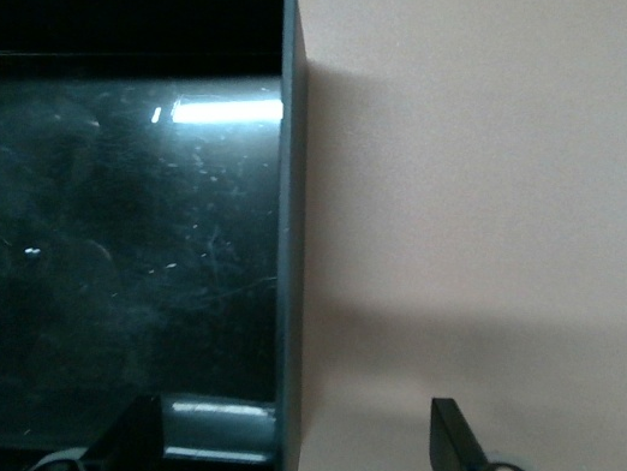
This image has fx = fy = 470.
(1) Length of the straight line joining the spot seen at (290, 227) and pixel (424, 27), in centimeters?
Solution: 15.3 centimeters.
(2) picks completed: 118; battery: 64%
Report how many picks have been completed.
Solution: 118 picks have been completed.
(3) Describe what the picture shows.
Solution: A glossy black container with scuffs and light reflections sits on the left of a plain pale pinkish-beige surface, with two dark gripper fingers at the bottom edge.
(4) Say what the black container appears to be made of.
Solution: It seems to be made of shiny, hard plastic.
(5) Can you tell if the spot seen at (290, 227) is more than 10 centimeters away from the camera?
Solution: Yes.
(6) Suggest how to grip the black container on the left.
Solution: Pinch its upright side wall.
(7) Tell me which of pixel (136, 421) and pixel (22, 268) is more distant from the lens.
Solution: Pixel (22, 268).
